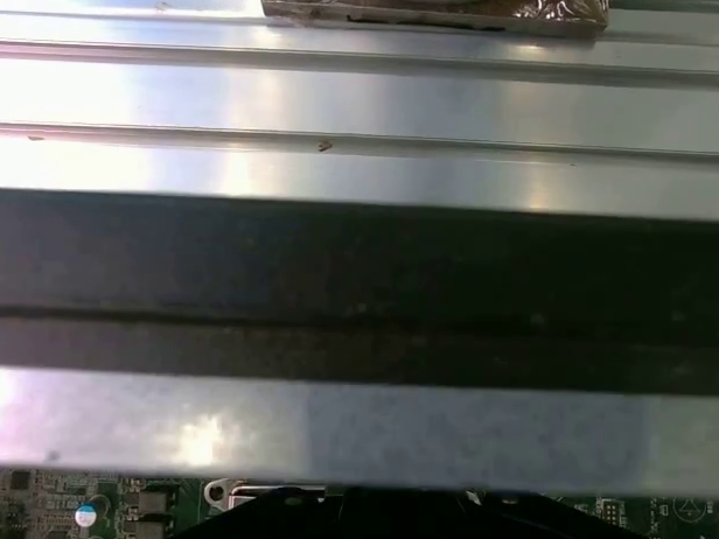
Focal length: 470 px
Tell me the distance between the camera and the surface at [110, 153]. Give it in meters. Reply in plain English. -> 0.215m, roughly.
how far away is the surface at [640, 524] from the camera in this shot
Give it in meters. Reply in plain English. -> Maybe 0.171m.
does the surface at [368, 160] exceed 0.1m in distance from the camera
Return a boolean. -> true
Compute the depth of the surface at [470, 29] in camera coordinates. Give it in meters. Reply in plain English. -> Roughly 0.220m.
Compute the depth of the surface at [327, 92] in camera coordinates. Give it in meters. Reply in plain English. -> 0.218m.
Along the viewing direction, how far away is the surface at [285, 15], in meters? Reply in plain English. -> Roughly 0.218m.
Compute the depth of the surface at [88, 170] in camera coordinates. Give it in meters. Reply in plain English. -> Roughly 0.213m.
